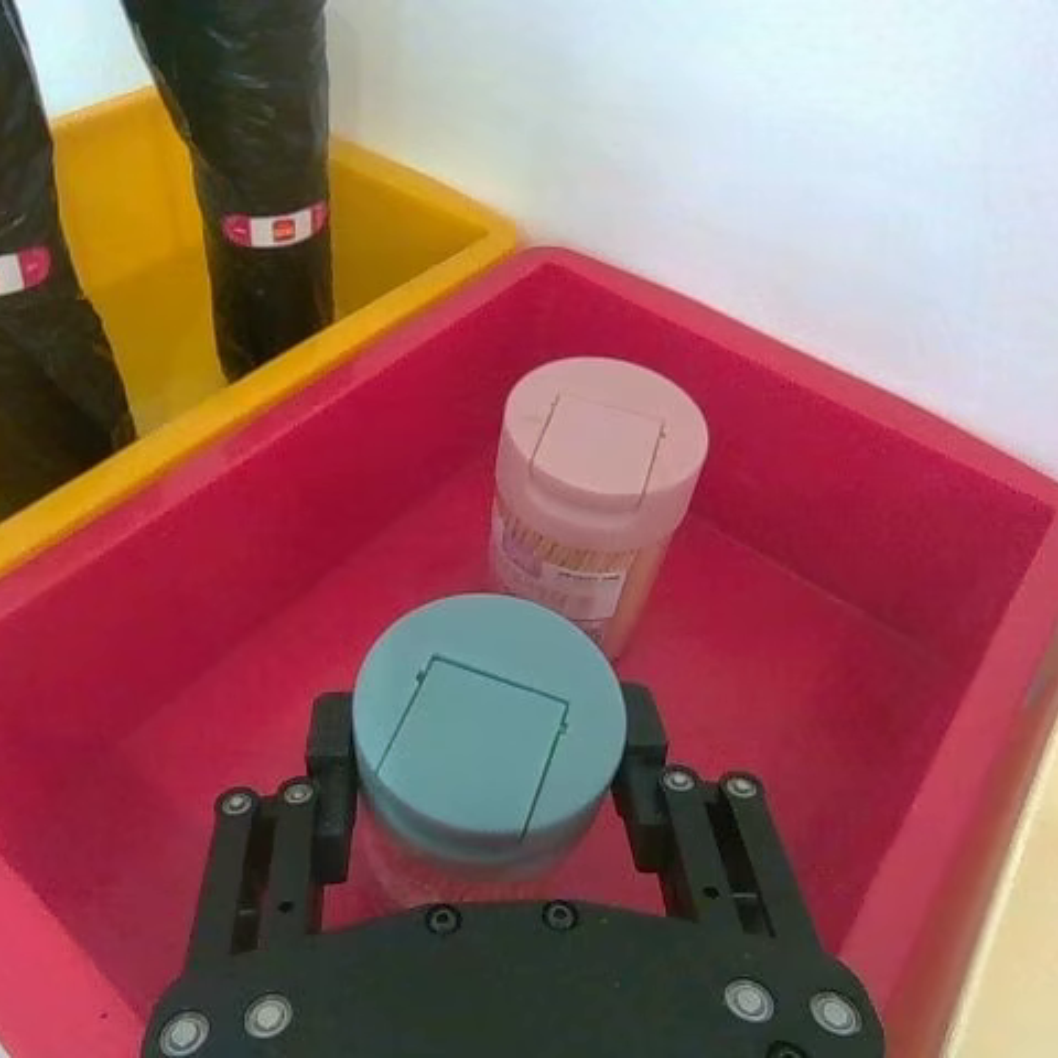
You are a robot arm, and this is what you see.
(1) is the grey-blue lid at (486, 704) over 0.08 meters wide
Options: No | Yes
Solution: No
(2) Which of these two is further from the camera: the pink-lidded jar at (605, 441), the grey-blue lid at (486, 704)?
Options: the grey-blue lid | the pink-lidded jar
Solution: the pink-lidded jar
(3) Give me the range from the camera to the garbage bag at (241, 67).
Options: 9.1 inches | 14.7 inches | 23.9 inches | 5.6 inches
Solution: 9.1 inches
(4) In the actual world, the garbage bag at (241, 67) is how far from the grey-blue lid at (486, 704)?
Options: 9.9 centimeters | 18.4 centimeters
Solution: 18.4 centimeters
